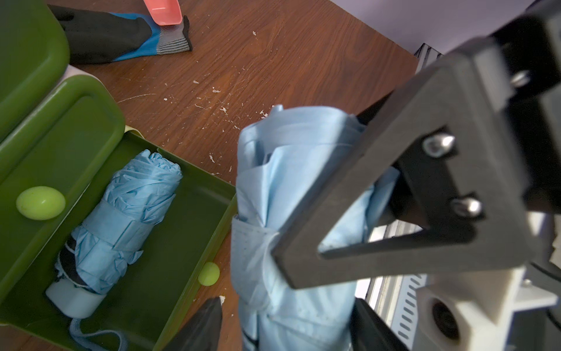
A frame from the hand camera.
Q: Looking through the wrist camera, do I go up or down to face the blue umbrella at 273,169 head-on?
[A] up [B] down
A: [A]
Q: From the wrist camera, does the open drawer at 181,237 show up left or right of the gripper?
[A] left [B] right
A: [A]
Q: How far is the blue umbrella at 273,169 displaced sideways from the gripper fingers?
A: 0.3 cm left.
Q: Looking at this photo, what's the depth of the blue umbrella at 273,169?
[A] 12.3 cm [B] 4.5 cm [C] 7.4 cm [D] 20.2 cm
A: [C]
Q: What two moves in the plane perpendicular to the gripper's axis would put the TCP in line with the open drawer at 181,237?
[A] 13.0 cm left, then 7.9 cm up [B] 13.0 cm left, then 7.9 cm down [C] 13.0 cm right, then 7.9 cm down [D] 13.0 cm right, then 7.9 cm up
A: [B]
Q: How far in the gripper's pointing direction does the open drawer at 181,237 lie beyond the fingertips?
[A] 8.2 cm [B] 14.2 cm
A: [B]
